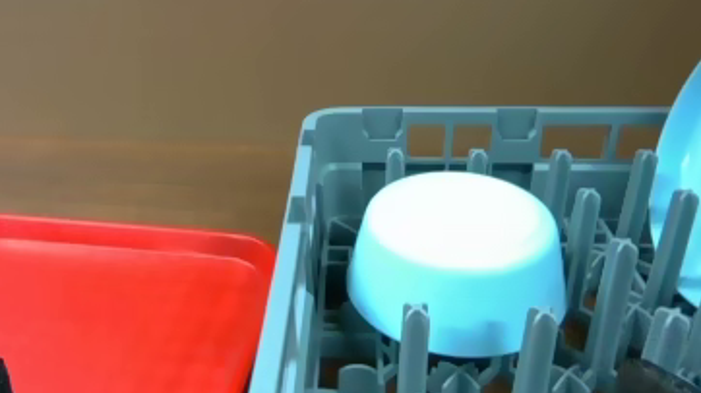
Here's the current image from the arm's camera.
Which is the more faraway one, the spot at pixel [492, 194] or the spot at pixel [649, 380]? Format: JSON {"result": "spot at pixel [492, 194]"}
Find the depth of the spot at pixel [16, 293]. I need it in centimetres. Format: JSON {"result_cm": 42}
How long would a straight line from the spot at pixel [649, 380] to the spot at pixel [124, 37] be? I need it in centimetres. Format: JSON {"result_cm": 61}
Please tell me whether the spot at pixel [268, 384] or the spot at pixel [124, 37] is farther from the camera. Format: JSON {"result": "spot at pixel [124, 37]"}
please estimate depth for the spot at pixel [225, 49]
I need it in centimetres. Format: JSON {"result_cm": 60}
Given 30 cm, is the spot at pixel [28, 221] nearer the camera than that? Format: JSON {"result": false}
